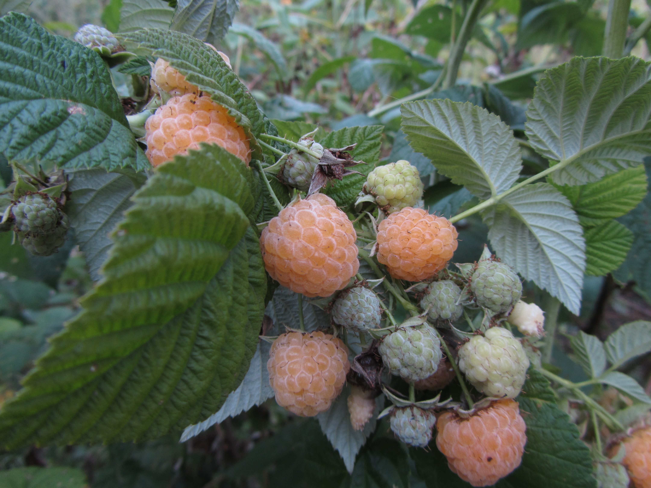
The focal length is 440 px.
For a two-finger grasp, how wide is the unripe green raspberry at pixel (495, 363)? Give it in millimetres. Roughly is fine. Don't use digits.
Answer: fourteen millimetres
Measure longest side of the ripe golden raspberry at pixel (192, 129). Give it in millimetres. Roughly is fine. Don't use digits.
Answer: nineteen millimetres
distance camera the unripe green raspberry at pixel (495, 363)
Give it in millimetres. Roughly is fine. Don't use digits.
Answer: ninety-four millimetres
